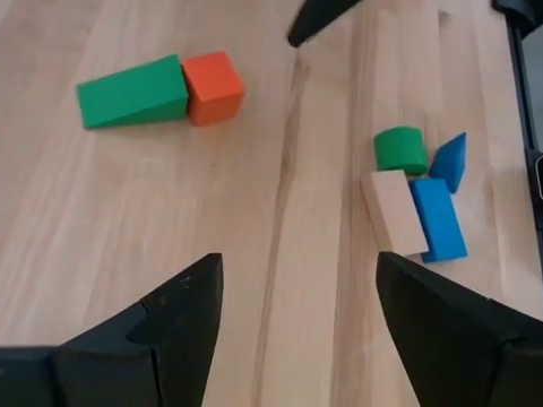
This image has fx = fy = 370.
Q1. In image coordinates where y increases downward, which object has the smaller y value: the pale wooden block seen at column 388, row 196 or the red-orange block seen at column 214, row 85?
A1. The red-orange block.

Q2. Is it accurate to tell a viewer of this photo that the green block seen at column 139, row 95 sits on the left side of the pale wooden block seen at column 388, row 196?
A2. Yes.

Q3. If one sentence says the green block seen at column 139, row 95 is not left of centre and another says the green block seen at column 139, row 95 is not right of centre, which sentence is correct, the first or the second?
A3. The second.

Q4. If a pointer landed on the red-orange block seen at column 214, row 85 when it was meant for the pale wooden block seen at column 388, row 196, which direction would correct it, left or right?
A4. Right.

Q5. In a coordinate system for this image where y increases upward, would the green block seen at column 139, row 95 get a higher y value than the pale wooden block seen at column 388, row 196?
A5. Yes.

